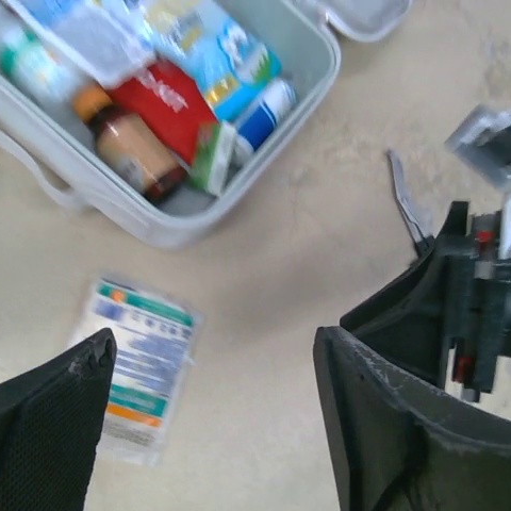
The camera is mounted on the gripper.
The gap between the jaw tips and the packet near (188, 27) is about 0.320 metres.
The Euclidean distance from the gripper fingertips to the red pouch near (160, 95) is 0.293 metres.
